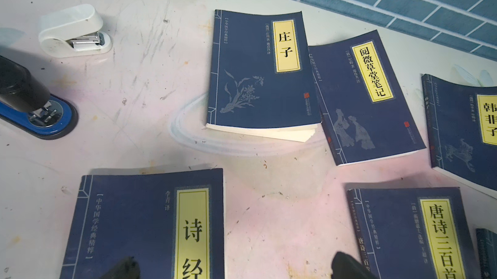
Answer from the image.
By how much, and which way, is the blue stapler near x=15, y=94 off to the side of the gripper? Give it in cm. A rough figure will do. Answer in JSON. Positive means left.

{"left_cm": 17}

Work out how much the end effector should move sideways and vertically to point at the small white stapler near x=70, y=34. Give it in cm. A rough figure will do. Answer in JSON. Count left and down as positive.

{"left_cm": 17, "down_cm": -8}

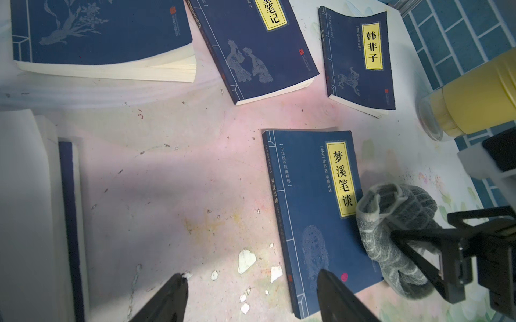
By how much, and which way, is the yellow label near x=337, y=150 off to the side of the gripper? Give it in cm. A rough figure will do. Answer in JSON. Use signs: + is left.

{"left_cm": -11}

Work out how much the end effector should move sideways and vertically to point at the dark blue book near x=353, y=37. Give it in cm. A rough figure will do. Answer in JSON. Positive means left and down.

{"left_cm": -19, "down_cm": -14}

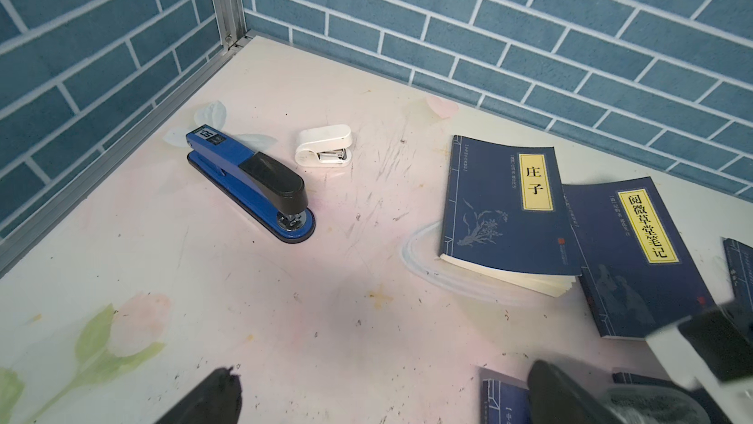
By how much, and which way, is the dark blue book near x=508, y=232 off to the side of the gripper? Give it in cm. A rough figure will do. Answer in JSON. Use signs: + is left.

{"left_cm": -13}

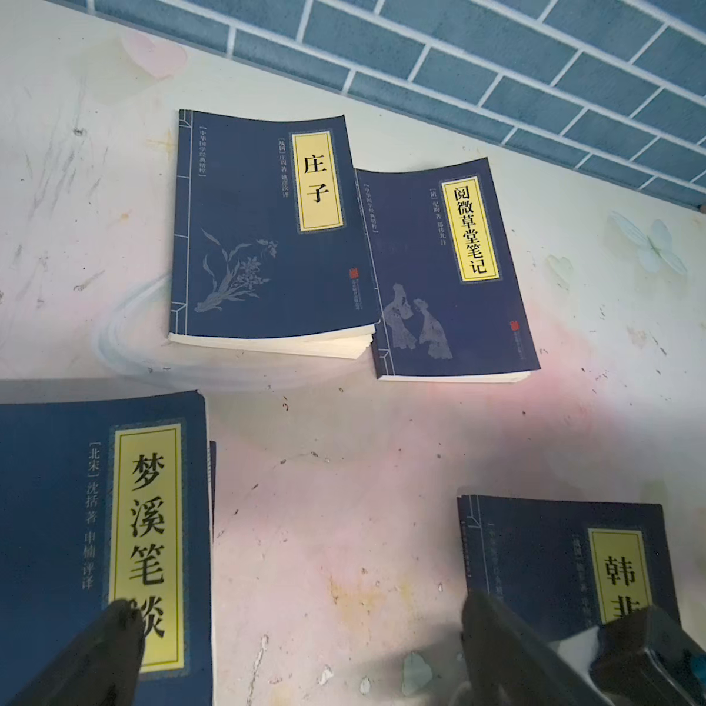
By how much, and which way, is the dark blue book near x=453, y=329 off to the side of the gripper? Give it in cm. A rough figure will do. Answer in JSON. Positive means left.

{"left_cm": -12}

